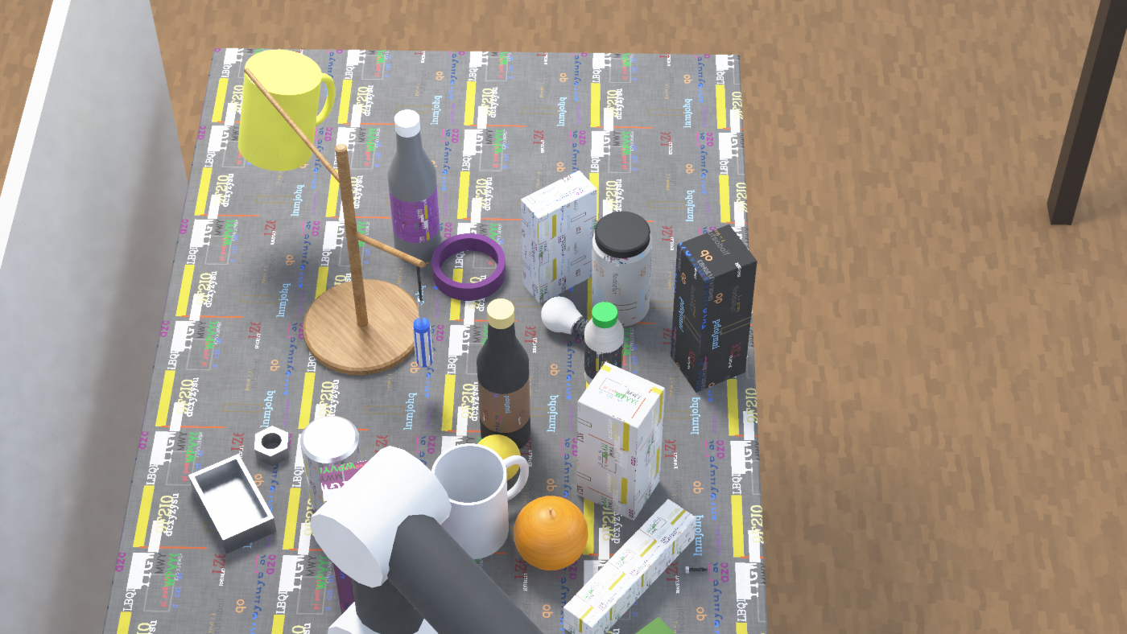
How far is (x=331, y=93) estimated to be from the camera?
2.498 metres

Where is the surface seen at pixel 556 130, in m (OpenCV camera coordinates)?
(-0.009, -0.253, 2.765)

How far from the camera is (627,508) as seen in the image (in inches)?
92.39

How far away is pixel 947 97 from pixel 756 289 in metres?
0.659

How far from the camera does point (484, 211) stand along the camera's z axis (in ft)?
8.762

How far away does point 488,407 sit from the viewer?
2.363 m

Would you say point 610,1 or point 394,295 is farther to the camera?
point 610,1

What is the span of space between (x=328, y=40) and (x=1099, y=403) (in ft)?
5.675

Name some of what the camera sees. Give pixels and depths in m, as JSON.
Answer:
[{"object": "bottle", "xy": [413, 191], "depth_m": 2.510}]

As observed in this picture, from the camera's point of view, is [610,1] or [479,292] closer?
[479,292]

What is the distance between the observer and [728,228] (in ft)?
7.775

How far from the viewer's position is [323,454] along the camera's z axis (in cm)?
227.1

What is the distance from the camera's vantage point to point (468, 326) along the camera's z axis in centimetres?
254.6

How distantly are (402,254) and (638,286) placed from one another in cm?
32.6

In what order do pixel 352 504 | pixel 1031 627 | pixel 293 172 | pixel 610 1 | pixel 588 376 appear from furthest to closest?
pixel 610 1, pixel 1031 627, pixel 293 172, pixel 588 376, pixel 352 504

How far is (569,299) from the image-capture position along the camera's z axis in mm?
2574

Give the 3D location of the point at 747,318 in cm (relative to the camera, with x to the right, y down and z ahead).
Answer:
(21.8, 0.1, 241.4)

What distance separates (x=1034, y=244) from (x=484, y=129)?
1502 millimetres
